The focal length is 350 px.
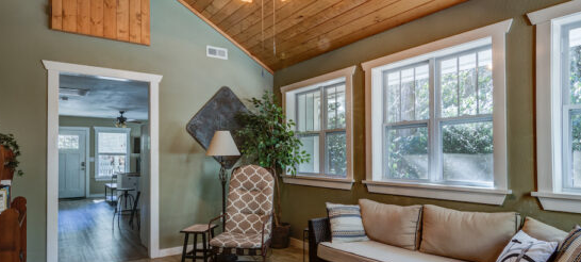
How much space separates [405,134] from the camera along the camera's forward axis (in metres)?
3.66

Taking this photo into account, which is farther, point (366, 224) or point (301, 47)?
point (301, 47)

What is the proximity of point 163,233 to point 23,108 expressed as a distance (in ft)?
6.79

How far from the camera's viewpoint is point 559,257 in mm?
2063

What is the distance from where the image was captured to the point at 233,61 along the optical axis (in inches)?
199

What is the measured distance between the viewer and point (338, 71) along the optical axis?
4.24 metres

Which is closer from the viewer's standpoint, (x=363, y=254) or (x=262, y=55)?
(x=363, y=254)

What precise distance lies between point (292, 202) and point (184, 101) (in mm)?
2020

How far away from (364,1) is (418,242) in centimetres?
228

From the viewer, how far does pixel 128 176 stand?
711 cm

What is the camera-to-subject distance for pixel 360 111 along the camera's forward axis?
3991 mm

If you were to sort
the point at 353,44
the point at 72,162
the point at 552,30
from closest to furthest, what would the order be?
the point at 552,30
the point at 353,44
the point at 72,162

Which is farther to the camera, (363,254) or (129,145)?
(129,145)

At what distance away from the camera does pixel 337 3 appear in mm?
3618

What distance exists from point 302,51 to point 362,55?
96cm

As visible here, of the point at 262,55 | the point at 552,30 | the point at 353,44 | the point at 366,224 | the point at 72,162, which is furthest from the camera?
the point at 72,162

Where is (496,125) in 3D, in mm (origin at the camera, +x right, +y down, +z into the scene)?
(1628, -46, 2808)

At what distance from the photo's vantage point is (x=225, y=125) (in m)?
4.94

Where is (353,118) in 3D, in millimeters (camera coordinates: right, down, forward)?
(726, -140, 4058)

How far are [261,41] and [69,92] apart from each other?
420cm

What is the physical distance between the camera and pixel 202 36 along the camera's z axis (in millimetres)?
4802

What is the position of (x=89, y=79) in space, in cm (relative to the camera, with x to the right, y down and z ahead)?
(-310, -80, 542)

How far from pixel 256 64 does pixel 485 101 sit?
127 inches
